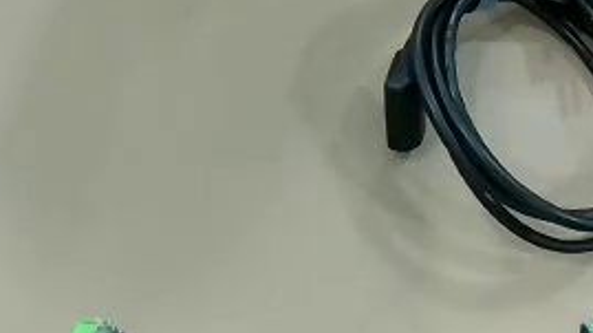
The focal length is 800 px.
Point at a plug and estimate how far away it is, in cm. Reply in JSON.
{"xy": [402, 98], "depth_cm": 35.3}
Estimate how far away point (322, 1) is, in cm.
39.7
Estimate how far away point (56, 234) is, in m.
0.340
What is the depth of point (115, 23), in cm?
37.9
